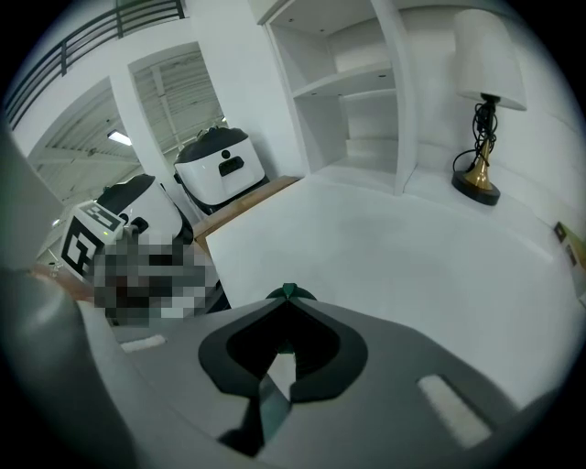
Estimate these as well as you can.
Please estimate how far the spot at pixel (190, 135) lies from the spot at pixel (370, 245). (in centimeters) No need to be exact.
608
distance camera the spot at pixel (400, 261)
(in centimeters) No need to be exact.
15
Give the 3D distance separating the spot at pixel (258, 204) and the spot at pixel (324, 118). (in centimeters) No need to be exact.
35
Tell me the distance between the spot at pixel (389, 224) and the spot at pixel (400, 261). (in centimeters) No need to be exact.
7
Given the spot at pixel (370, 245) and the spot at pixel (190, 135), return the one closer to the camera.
spot at pixel (370, 245)
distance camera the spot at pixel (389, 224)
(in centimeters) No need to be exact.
20
